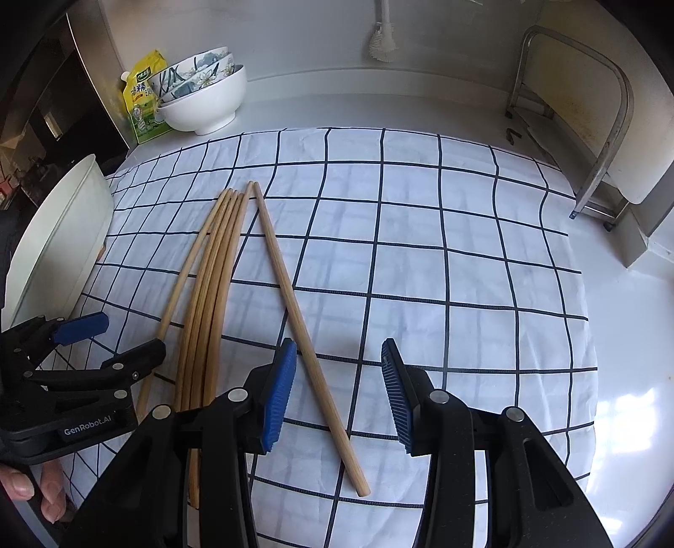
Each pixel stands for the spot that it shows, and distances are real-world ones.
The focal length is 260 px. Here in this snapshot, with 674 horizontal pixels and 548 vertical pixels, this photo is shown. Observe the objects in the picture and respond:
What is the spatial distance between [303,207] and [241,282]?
0.245 feet

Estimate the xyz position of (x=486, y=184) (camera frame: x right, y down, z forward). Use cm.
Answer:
(11.9, -8.4, 17.2)

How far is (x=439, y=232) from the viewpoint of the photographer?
0.170m

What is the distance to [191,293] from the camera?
0.532 feet

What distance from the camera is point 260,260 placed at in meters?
0.173

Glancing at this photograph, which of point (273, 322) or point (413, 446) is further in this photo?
point (273, 322)

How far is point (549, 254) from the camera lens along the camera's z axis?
0.152 metres

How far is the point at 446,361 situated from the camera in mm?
130

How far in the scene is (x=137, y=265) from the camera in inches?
7.31

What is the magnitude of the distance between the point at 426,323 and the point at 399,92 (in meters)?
0.341

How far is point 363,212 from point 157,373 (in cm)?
18.8

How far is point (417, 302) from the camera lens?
14.8cm

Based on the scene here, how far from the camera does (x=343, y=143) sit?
19.4cm

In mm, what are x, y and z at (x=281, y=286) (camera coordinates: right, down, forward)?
(-36, -1, 159)

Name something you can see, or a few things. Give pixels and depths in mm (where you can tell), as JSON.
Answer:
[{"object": "seasoning pouch", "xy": [140, 105]}, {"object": "checked cloth", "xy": [421, 253], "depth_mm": 163}, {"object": "stray chopstick", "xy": [304, 341], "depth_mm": 142}]

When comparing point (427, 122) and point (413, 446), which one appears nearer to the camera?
point (413, 446)

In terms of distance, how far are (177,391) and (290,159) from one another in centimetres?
20.5

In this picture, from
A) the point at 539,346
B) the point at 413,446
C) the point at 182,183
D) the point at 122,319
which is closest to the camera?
the point at 413,446
